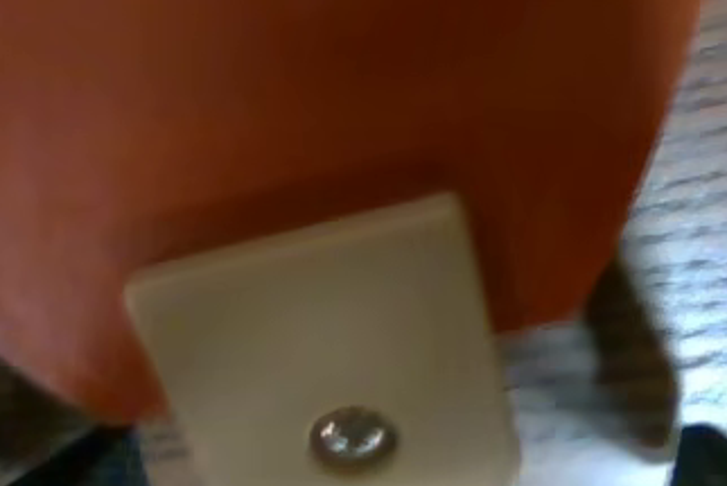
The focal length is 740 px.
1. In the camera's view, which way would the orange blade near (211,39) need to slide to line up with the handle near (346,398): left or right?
right
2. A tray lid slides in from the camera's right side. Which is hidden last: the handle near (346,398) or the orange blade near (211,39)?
the orange blade
